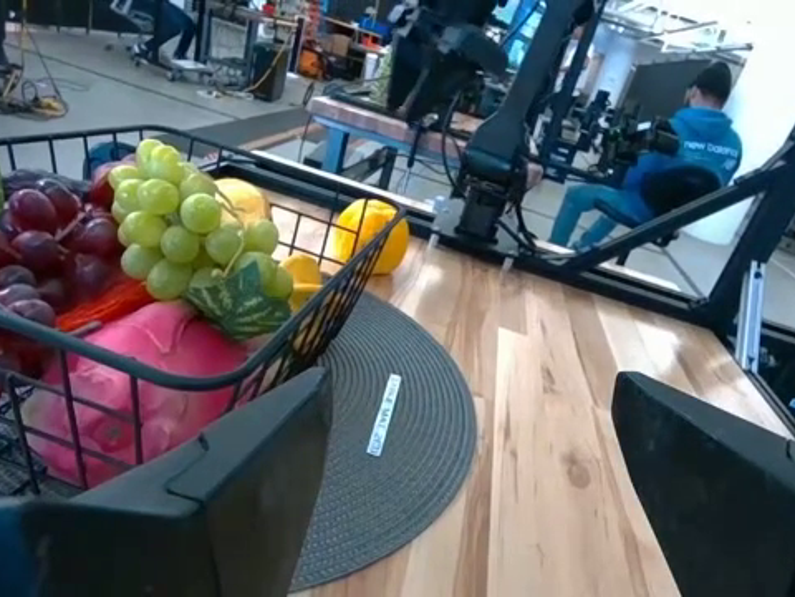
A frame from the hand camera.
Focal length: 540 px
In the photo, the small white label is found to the left of the gripper.
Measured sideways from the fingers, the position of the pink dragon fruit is 0.138 m to the left.
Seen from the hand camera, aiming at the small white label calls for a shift down.
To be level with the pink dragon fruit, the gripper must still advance 0.131 m.
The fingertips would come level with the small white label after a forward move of 0.237 m.
